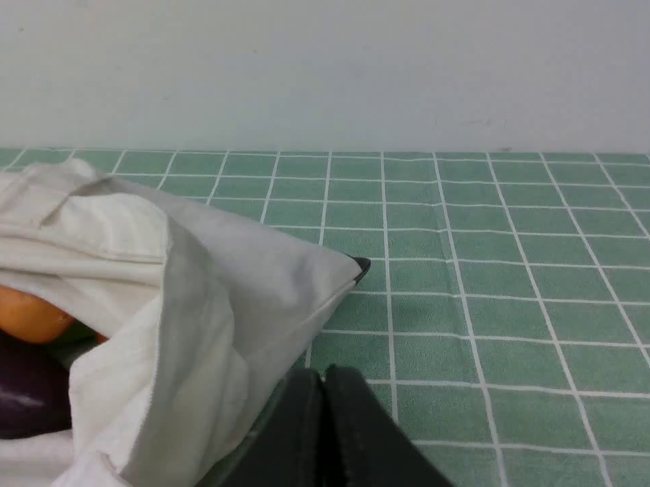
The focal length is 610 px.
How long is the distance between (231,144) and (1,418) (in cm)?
34.4

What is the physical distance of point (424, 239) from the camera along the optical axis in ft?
1.462

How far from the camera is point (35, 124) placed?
55.6 cm

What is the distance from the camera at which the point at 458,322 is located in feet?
1.219

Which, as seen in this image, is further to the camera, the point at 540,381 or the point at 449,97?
the point at 449,97

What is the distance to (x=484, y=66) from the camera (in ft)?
1.669

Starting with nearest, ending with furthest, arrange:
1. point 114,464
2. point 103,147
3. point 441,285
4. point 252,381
point 114,464 → point 252,381 → point 441,285 → point 103,147

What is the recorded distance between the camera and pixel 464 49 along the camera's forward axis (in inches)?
19.68

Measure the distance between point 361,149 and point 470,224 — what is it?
0.475ft

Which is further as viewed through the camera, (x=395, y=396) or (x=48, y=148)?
(x=48, y=148)

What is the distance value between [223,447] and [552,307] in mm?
221

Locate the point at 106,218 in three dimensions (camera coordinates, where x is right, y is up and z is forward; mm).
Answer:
(-91, 11, 254)

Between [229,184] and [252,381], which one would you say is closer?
[252,381]

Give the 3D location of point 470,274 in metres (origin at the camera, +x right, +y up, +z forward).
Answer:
(0.097, -0.021, 0.411)

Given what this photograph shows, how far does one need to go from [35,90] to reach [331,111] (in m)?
0.259

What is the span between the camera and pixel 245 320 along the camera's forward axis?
299 mm

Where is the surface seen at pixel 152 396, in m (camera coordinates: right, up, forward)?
(-0.059, -0.052, 0.206)

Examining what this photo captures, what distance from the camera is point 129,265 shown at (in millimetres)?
249

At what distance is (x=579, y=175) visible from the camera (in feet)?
1.707

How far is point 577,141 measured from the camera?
55.1 centimetres

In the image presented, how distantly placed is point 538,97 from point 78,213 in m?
0.405

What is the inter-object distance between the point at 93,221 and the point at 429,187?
1.033 ft

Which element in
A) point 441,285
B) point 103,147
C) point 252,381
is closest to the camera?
point 252,381
